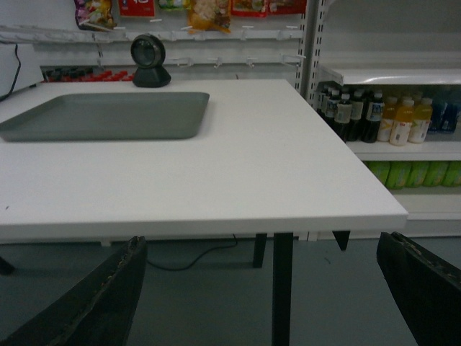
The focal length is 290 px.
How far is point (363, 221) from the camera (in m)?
0.307
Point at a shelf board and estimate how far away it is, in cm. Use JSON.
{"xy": [343, 73], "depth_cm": 104.2}
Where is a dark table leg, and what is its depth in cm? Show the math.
Position in the image: (281, 277)
Edge pixels: (273, 289), (290, 289)
Apparent size = 290 - 273 = 17 px
Physical size ≈ 3.7 cm
Distance from the camera = focal length * physical size / apparent size = 290 * 3.7 / 17 = 63.1 cm
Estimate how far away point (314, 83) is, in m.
1.367
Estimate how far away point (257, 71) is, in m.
1.337
